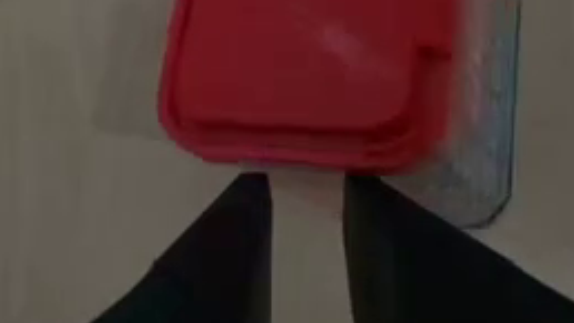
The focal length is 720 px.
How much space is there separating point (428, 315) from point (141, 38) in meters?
0.14

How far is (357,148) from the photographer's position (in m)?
0.10

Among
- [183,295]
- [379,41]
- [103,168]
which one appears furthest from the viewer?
[103,168]

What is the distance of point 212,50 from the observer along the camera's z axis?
11.0 centimetres

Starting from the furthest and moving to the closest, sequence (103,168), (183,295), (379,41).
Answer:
1. (103,168)
2. (379,41)
3. (183,295)

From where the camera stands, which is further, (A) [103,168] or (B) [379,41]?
(A) [103,168]

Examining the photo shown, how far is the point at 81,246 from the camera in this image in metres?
0.18

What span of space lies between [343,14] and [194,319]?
53 millimetres

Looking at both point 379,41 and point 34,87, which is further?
point 34,87

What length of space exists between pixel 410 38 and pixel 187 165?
103 millimetres

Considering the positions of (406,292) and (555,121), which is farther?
(555,121)

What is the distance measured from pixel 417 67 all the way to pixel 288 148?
0.069ft

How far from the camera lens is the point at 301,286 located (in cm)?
18.5

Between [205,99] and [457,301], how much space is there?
5.3 cm

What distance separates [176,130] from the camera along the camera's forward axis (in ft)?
0.37

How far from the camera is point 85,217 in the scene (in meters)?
0.18

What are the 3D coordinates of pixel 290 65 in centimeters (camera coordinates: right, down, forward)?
(0.0, -1.4, 10.3)

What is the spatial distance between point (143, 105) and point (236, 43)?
8.9 centimetres

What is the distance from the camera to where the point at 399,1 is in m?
0.10

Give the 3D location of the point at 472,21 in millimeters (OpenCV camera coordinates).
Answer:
(26, -20, 103)

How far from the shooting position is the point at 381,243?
0.09 metres

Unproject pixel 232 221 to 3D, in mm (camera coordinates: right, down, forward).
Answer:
(-7, 7, 88)

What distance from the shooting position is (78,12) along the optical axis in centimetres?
19.6
